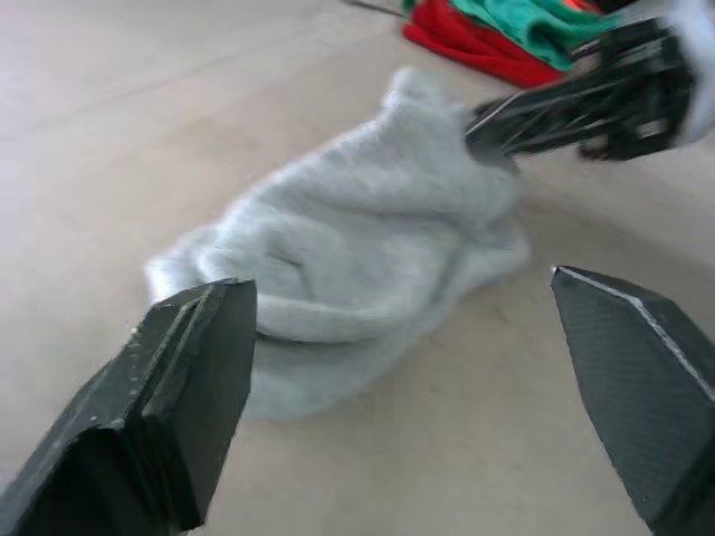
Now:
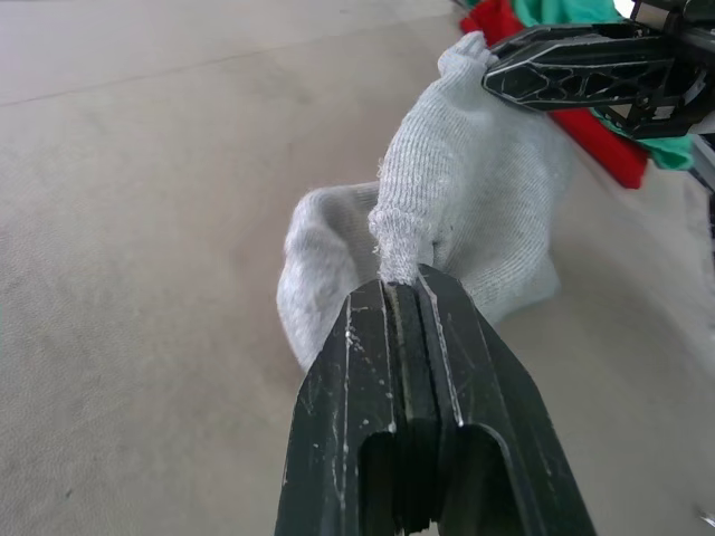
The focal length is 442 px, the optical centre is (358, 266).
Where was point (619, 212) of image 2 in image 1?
hidden
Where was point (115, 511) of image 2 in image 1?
out of view
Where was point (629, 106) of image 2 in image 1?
moved
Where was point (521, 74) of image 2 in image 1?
moved
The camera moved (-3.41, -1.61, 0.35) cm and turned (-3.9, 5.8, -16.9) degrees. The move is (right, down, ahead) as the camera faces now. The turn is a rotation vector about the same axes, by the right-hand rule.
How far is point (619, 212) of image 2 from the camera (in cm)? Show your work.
In image 1: hidden, so can't triangulate
Depth: about 35.9 cm
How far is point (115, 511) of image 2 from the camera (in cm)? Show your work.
In image 1: out of view, so can't triangulate
Depth: about 8.9 cm
